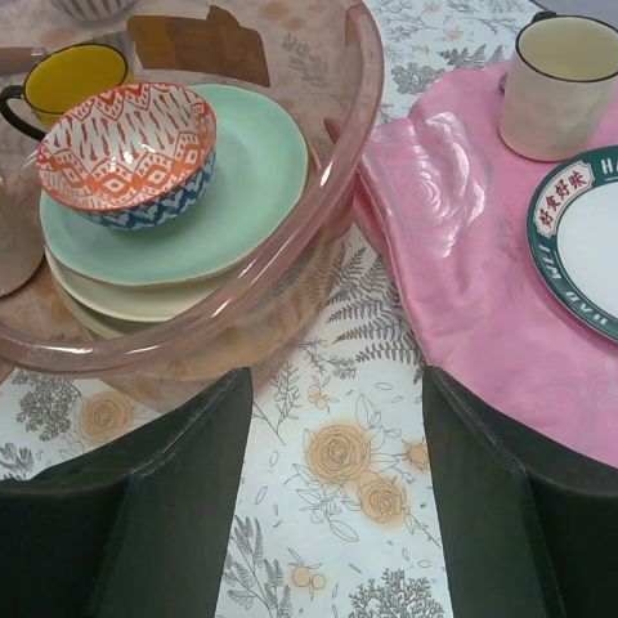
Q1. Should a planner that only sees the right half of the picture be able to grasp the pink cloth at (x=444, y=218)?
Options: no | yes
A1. yes

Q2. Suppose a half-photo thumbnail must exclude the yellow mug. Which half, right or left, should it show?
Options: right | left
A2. right

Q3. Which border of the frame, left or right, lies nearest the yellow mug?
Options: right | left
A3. left

